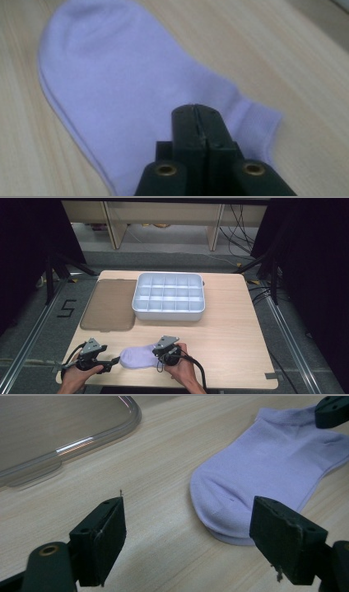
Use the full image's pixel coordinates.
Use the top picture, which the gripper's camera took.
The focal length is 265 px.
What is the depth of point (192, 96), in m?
0.160
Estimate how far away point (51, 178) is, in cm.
13.5
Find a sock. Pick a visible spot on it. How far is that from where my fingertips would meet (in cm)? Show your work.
Where the fingertips would meet: at (189, 123), depth ~ 11.2 cm
Sock: at (118, 66), depth ~ 17.0 cm
Ahead = object depth - fingertip depth = 17.0 - 11.2 = 5.8 cm
Right of the fingertips ~ -4.1 cm
Down from the fingertips ~ -3.3 cm
Straight-line distance = sqrt(ahead**2 + right**2 + down**2) = sqrt(5.8**2 + (-4.1)**2 + (-3.3)**2) = 7.8 cm
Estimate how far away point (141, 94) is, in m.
0.161
